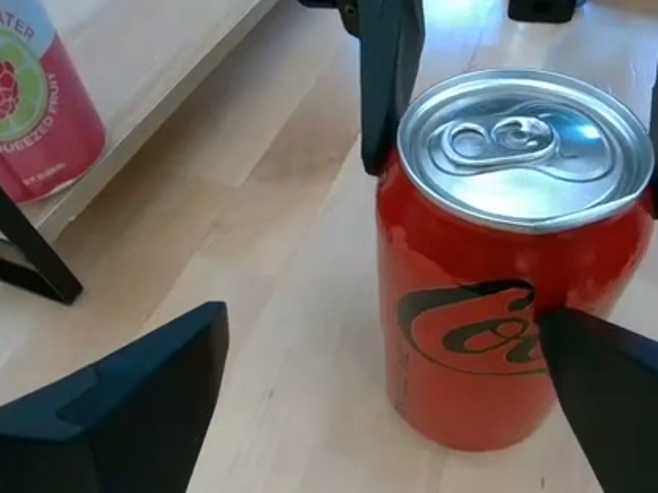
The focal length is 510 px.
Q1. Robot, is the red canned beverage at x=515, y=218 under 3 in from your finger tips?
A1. yes

